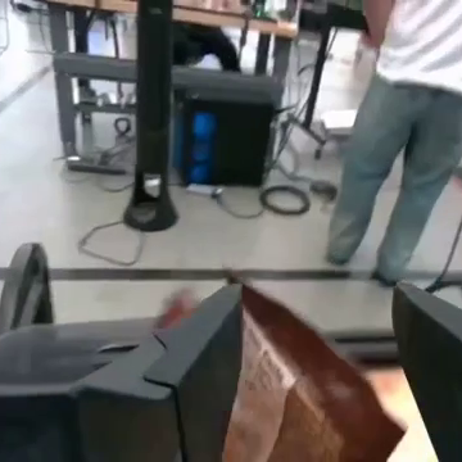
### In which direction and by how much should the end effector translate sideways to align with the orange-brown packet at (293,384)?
left by 5 mm

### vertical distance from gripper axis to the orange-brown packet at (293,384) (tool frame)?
down by 29 mm

